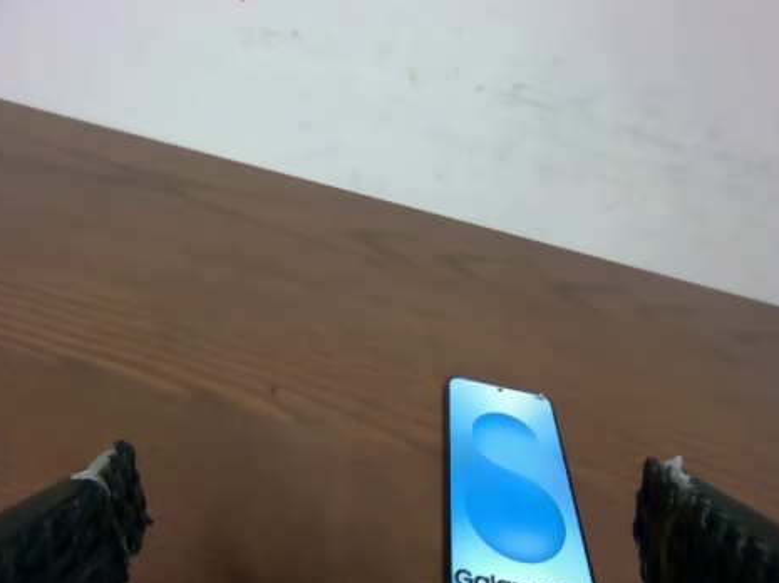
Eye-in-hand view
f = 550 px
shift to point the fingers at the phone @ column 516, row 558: right 6 centimeters, down 16 centimeters
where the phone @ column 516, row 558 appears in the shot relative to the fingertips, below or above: below
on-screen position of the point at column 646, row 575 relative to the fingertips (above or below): below
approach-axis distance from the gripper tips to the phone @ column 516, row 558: 11 centimeters
